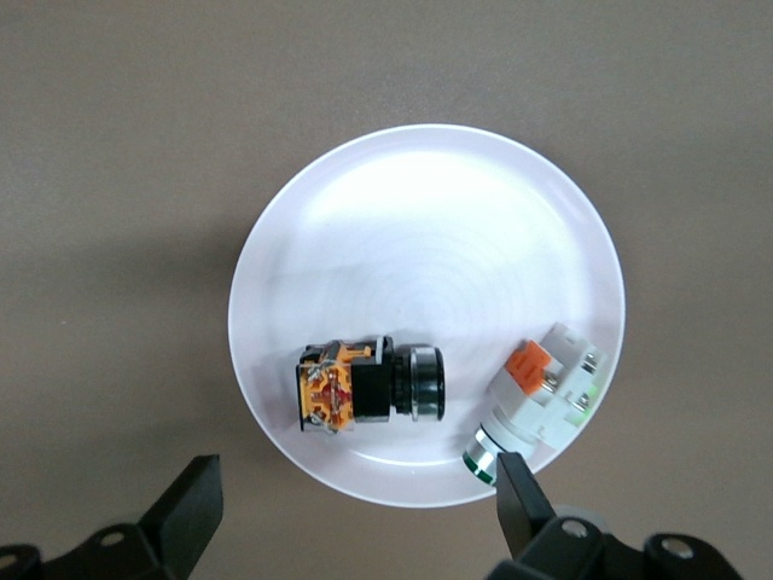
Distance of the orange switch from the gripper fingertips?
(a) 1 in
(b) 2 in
(b)
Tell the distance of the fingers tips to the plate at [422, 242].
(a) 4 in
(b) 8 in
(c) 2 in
(a)
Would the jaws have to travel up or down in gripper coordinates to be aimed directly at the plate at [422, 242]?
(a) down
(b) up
(b)
